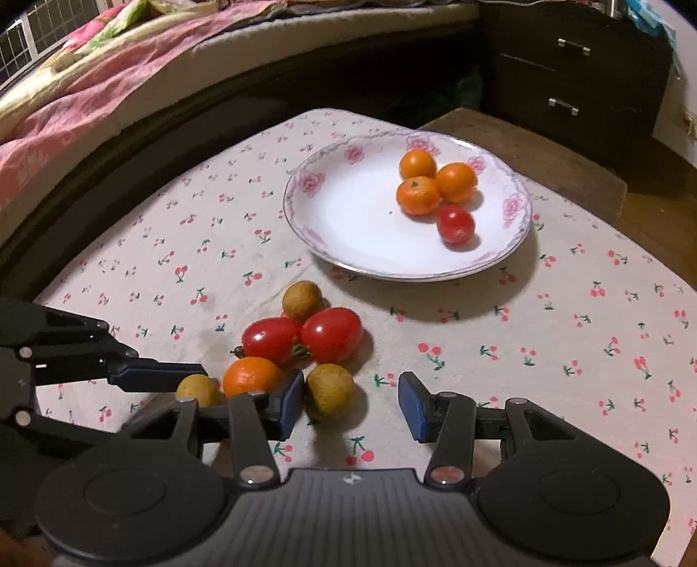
The image puts the point at (610,148) at a depth of 25 inches.
Looking through the camera, the point at (553,277) is about 8 inches away.
Of the pair the point at (580,79) and the point at (181,144), the one farther out is the point at (580,79).
The point at (428,353) is at a depth of 7 inches.
